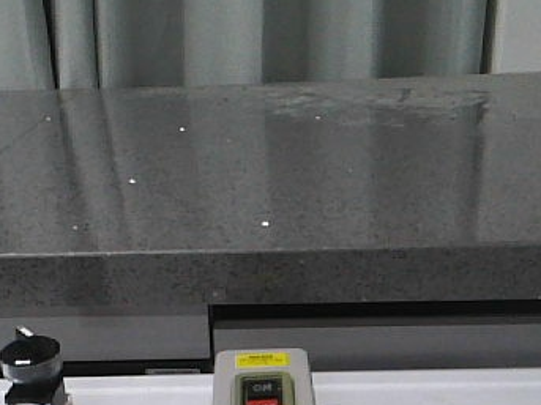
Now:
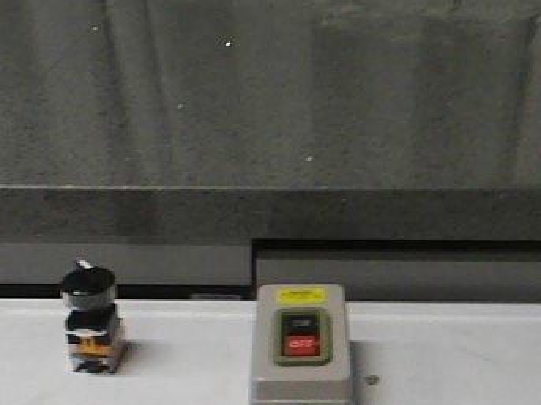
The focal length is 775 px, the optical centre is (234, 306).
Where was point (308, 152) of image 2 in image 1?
[263, 218]
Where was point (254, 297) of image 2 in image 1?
[212, 367]
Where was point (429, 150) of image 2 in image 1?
[388, 214]
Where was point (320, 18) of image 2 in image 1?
[274, 107]
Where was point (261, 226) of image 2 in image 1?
[216, 291]
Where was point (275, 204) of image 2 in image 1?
[231, 267]
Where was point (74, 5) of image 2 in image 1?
[29, 100]
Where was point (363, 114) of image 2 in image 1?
[319, 185]
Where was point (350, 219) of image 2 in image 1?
[311, 282]
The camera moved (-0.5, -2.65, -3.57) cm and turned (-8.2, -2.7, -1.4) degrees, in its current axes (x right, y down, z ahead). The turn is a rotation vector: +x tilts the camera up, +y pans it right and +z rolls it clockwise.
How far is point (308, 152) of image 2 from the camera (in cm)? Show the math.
In image 1: (263, 218)
Lens distortion: small
With the camera's turn undone = (263, 218) rotated by (8.2, 2.7, 1.4) degrees = (305, 104)
Disparity in y = 104 − 152 = -48 px
Pixels from centre = 104 − 306 = -202 px
Depth = (focal length × move down − pixels from centre × move ahead) / disparity = (775 × (-2.65) − (-202) × (-3.57)) / (-48) = (-2053.75 − 721.14) / (-48) = -2774.89 / (-48) = 57.8 cm
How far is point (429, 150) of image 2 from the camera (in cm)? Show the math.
In image 1: (388, 214)
Lens distortion: small
With the camera's turn undone = (388, 214) rotated by (8.2, 2.7, 1.4) degrees = (435, 102)
Disparity in y = 102 − 150 = -48 px
Pixels from centre = 102 − 306 = -204 px
Depth = (focal length × move down − pixels from centre × move ahead) / disparity = (775 × (-2.65) − (-204) × (-3.57)) / (-48) = (-2053.75 − 728.28) / (-48) = -2782.03 / (-48) = 58.0 cm
